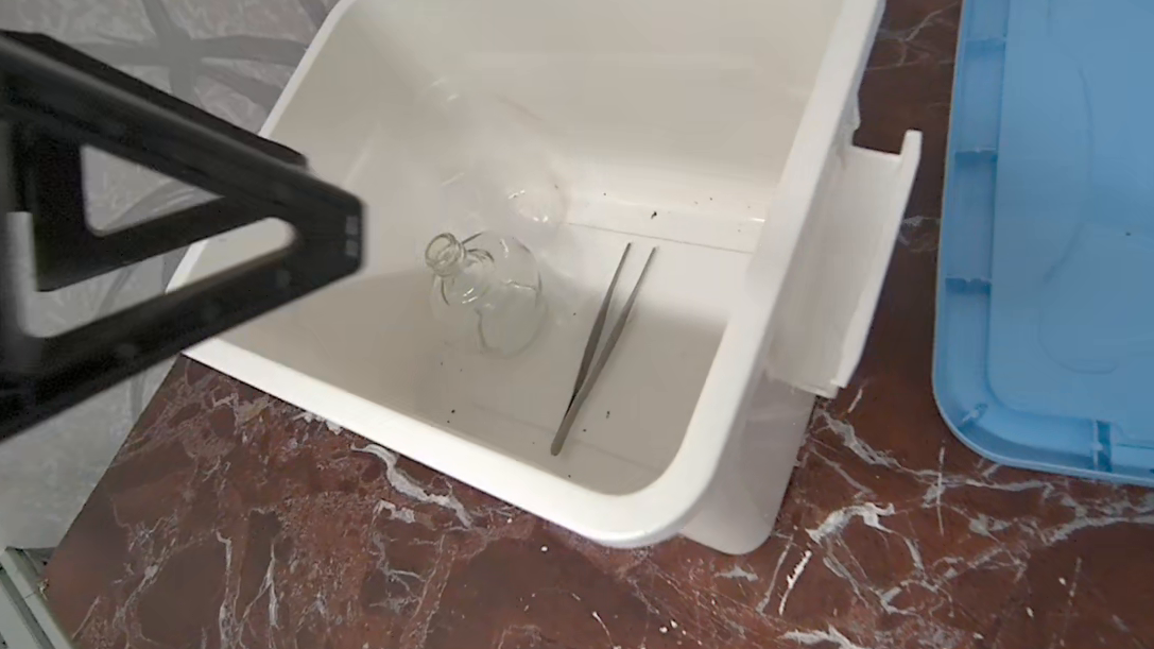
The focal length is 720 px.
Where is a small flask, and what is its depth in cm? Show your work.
Location: (494, 319)
Opposite edges: (482, 232), (488, 352)
Size in pixels = sqrt((488 - 482)**2 + (352 - 232)**2) = 120 px
Physical size ~ 7.8 cm
Distance = focal length * physical size / size in pixels = 720 * 7.8 / 120 = 46.8 cm
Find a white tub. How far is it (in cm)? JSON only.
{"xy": [685, 57], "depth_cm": 35.9}
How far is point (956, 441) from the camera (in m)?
0.351
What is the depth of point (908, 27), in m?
0.462
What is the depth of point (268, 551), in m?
0.516
